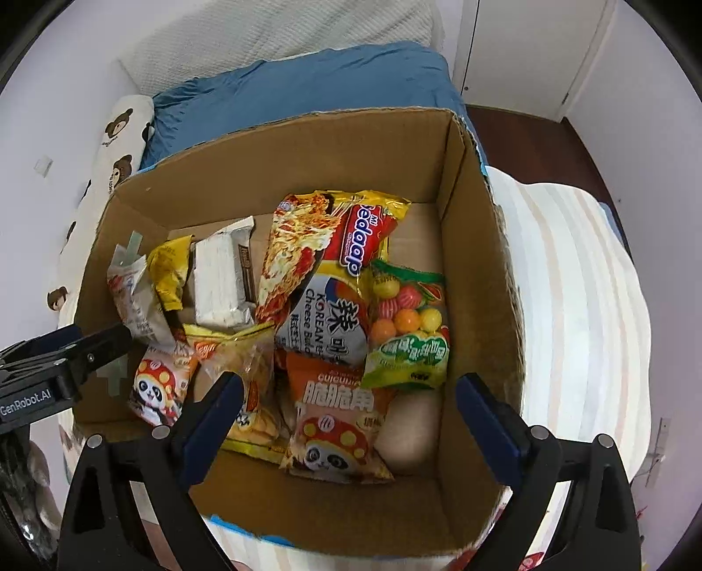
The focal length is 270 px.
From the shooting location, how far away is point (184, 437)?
0.202 ft

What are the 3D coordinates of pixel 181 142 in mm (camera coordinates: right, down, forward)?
(-702, -667, 824)

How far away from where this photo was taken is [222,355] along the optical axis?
20.5cm

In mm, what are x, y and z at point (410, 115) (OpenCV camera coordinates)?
(44, -132, 155)

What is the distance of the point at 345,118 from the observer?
6.42 inches

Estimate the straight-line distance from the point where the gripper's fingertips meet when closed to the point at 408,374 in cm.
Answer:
7.8

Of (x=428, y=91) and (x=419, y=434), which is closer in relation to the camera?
(x=419, y=434)

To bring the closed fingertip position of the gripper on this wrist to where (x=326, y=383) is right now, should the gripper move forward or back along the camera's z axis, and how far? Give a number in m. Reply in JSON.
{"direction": "forward", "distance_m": 0.071}

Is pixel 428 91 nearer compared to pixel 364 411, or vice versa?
pixel 364 411

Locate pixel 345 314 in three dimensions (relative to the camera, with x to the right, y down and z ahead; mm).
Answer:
(-2, 11, 210)

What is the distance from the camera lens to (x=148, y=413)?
0.721ft

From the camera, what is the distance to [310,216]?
0.238 meters

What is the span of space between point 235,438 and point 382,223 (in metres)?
0.243

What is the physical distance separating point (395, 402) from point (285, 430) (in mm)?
105

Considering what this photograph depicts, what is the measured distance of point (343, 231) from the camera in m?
0.222

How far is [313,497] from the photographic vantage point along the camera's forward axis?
0.170 metres

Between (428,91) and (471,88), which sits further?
(471,88)

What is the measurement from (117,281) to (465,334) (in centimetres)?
34.7

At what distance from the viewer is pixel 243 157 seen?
0.657ft

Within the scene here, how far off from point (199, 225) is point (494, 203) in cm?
33.9

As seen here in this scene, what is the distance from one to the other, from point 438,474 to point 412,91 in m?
1.104

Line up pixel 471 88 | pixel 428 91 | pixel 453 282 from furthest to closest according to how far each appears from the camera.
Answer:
pixel 471 88
pixel 428 91
pixel 453 282

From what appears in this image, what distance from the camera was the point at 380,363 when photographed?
0.183m

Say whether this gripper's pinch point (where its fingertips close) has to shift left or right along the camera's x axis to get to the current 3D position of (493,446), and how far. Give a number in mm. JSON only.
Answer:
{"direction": "right", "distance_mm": 46}

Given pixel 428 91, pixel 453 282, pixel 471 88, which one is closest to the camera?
pixel 453 282

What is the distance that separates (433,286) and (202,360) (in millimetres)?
217

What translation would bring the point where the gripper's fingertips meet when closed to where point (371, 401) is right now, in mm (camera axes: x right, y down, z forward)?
(16, 38, 62)
